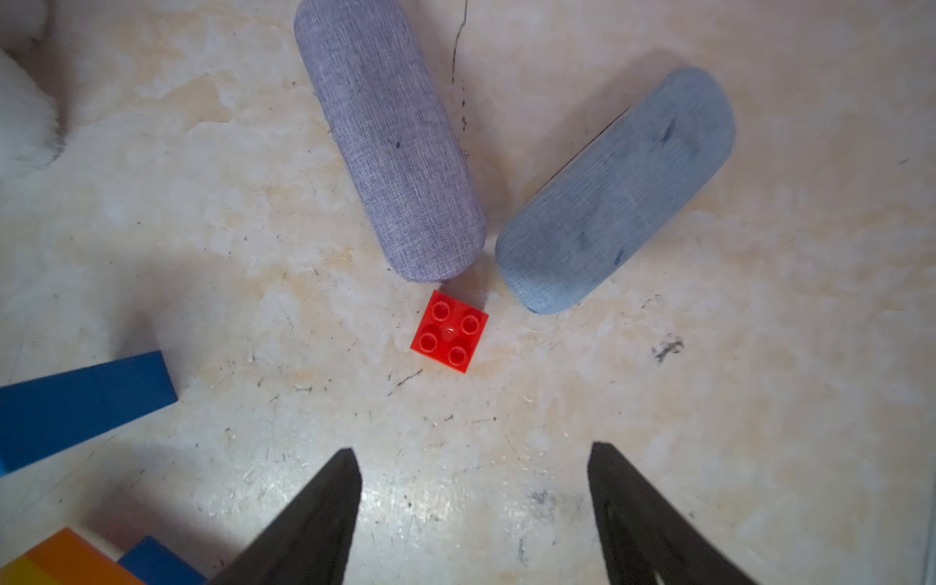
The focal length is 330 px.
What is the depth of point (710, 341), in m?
0.219
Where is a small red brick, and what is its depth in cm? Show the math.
Position in the image: (449, 331)
Opposite edges: (422, 319), (478, 344)
Span in the image = √((478 − 422)² + (344 − 319)²) = 61 px
True span ≈ 3.2 cm
Distance = focal length × true span / span in the image = 330 × 3.2 / 61 = 17.3 cm
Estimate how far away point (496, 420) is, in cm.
21.2
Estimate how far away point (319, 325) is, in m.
0.207
